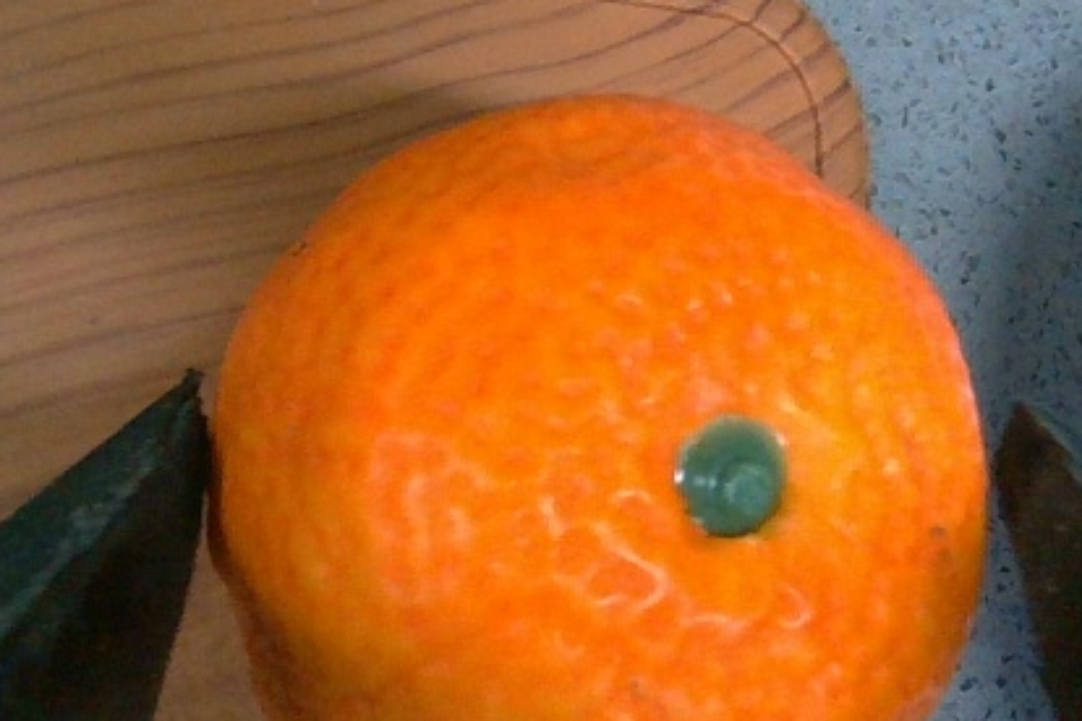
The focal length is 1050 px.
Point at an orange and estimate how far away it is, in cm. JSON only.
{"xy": [510, 641], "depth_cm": 7.2}
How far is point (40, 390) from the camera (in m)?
0.129
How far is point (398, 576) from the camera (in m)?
0.073
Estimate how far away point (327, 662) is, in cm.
7.7
